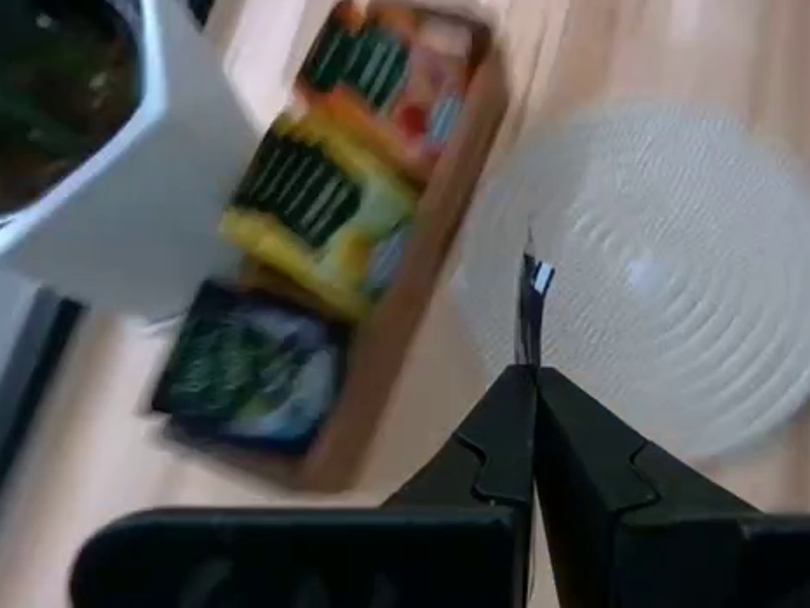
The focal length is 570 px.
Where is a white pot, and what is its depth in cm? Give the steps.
Position in the image: (115, 241)
Edge pixels: (54, 288), (211, 50)
Size in the image = sqrt((211 - 54)**2 + (288 - 50)**2) = 285 px
Actual size ~ 12.4 cm
Depth = focal length * actual size / size in the image = 570 * 12.4 / 285 = 24.8 cm
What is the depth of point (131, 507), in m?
0.290
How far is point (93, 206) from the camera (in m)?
0.203
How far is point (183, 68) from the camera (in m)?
0.227
